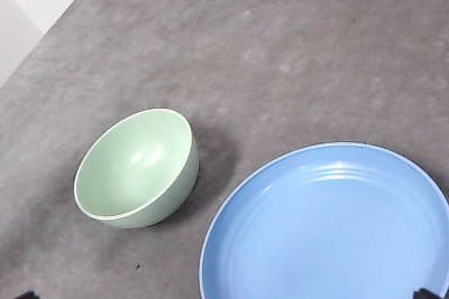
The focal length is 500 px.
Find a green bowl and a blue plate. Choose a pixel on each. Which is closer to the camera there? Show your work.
Green bowl: pixel (135, 176), depth: about 55.8 cm
Blue plate: pixel (320, 249), depth: about 40.6 cm
Compare the depths: 40.6 < 55.8
Closer: blue plate
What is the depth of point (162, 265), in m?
0.47
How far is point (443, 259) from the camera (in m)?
0.35
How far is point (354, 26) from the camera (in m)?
0.55
